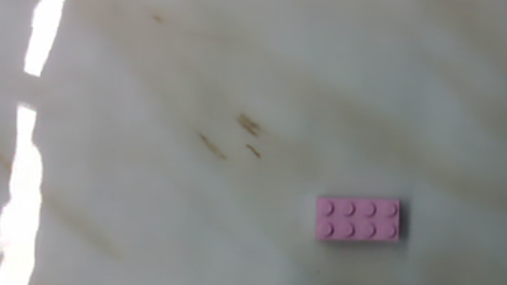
The breadth of the pink brick is about 1.6 cm.
Based on the photo, the length of the pink brick is estimated at 3.2 cm.
Measured from the camera, the pink brick is 25.7 cm away.
In the real scene, the pink brick at (x=359, y=219) and the table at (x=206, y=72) are separated by 8.3 cm, point to point.
The camera sees the table at a depth of 26.6 cm.
